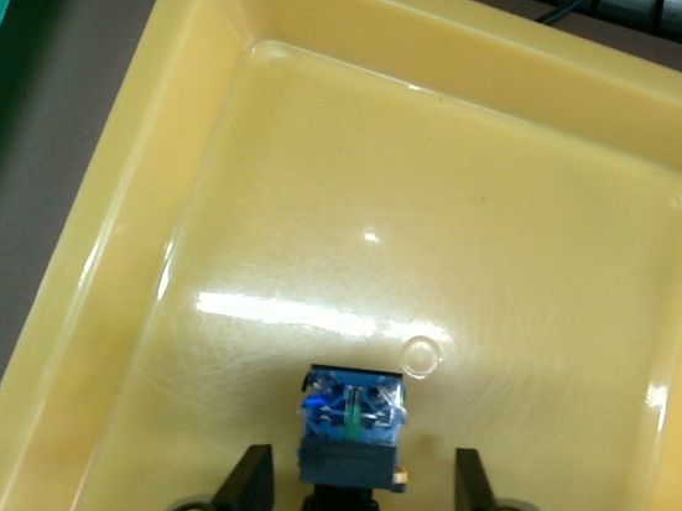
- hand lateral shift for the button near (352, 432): 5 mm to the left
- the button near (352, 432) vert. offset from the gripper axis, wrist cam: 13 mm up
